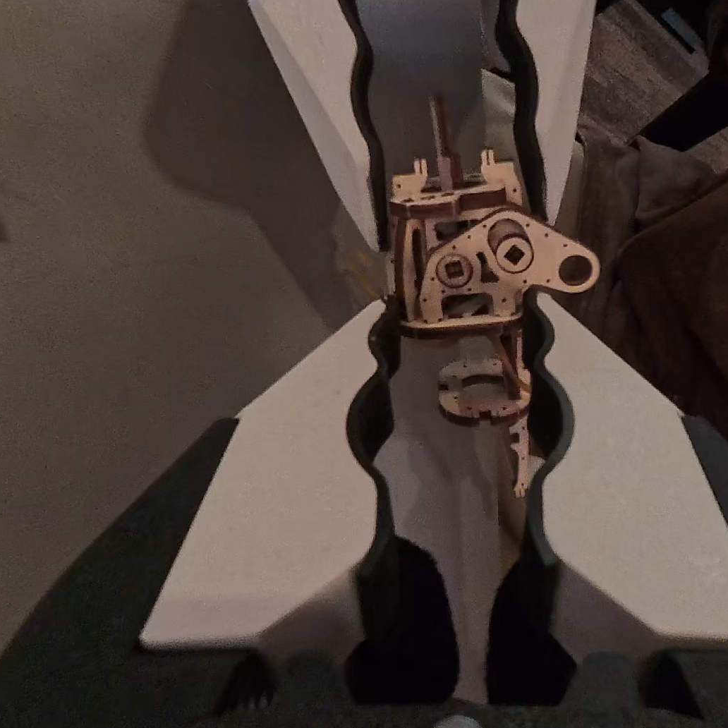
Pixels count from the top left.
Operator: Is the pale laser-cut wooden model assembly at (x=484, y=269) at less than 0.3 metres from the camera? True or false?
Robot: True.
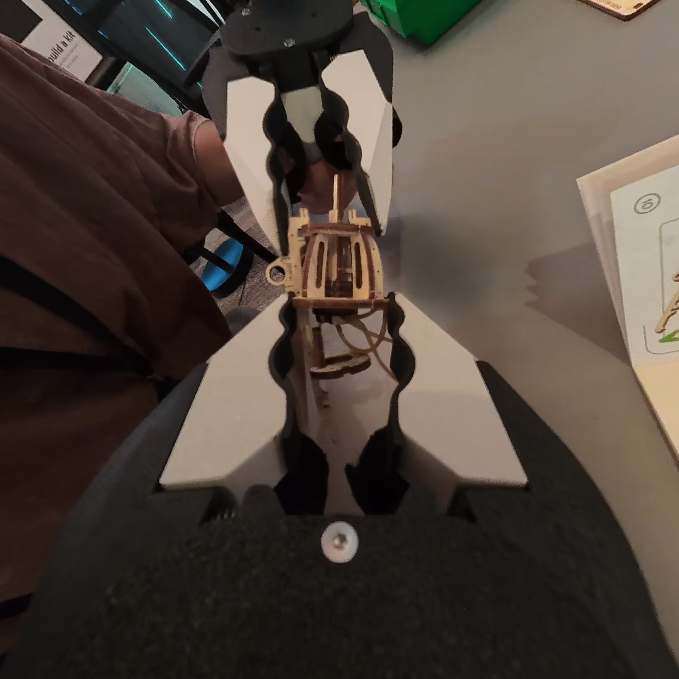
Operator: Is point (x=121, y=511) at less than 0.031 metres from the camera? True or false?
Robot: False.
